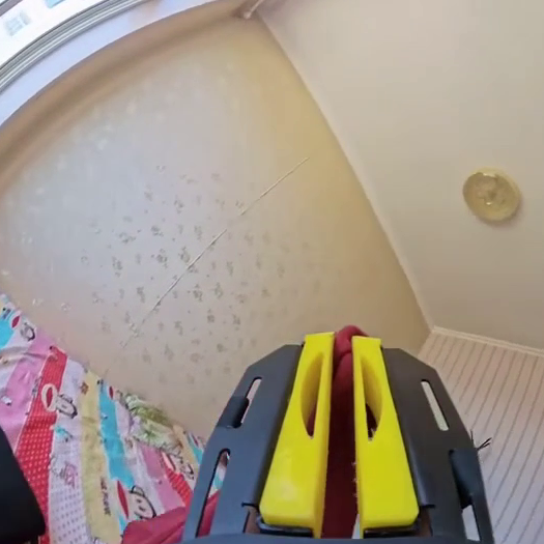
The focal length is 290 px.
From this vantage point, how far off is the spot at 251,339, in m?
2.159

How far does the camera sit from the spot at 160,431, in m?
1.437

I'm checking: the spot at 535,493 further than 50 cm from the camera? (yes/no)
yes

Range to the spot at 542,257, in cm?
174.9

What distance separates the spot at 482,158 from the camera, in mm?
1722

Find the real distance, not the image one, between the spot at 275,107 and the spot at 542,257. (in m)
2.471

